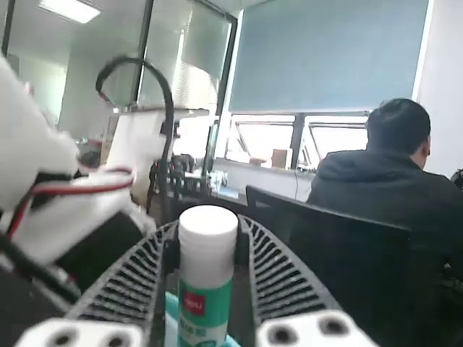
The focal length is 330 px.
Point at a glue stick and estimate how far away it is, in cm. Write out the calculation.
Location: (207, 228)
Edges: (180, 276), (232, 276)
Apparent size = 232 − 180 = 52 px
Physical size ≈ 2.0 cm
Distance = focal length × physical size / apparent size = 330 × 2.0 / 52 = 12.7 cm
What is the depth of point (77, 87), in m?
2.937
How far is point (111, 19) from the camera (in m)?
3.022
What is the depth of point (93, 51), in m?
2.974
